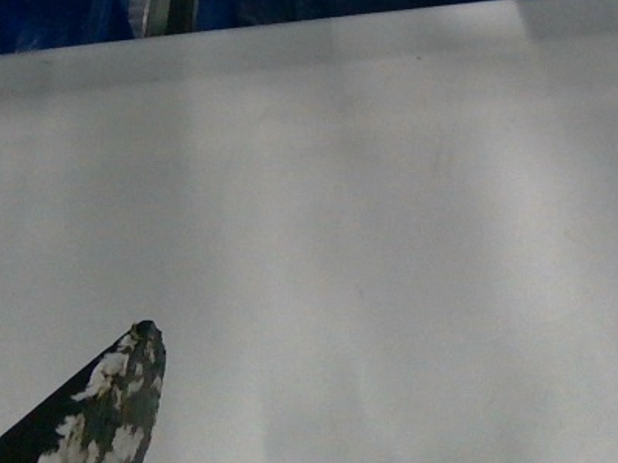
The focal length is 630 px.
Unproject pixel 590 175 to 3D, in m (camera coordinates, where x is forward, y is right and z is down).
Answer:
(0.278, 0.130, -0.026)

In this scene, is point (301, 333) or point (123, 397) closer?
point (123, 397)

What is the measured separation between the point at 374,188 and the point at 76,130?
0.483ft

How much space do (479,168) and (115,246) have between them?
0.17 m

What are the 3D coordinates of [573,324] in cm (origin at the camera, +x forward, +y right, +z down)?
(24.8, 10.8, 3.8)

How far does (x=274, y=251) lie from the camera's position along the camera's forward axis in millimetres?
274

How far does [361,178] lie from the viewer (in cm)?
28.7

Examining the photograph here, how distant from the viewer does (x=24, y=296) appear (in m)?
0.28

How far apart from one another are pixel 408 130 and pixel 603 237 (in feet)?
0.33

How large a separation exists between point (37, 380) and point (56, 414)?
0.648 feet

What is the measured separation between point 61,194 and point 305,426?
155 millimetres

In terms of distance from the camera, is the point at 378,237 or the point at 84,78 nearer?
the point at 378,237

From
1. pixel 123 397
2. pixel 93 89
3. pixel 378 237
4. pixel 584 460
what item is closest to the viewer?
pixel 123 397

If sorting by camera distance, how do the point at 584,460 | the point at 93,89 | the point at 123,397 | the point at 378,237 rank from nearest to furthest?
the point at 123,397
the point at 584,460
the point at 378,237
the point at 93,89

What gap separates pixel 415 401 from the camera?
0.787 ft

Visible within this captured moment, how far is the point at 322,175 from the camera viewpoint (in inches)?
11.40

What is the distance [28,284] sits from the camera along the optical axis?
10.95 inches

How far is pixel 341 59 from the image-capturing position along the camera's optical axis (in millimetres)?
320

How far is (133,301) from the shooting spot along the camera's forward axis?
0.885 feet

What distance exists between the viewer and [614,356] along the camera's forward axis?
24.0 centimetres

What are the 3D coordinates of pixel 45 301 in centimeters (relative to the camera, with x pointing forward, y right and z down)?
(27.4, -10.9, 2.9)

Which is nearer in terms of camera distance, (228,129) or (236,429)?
(236,429)

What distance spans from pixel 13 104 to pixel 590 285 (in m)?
0.29
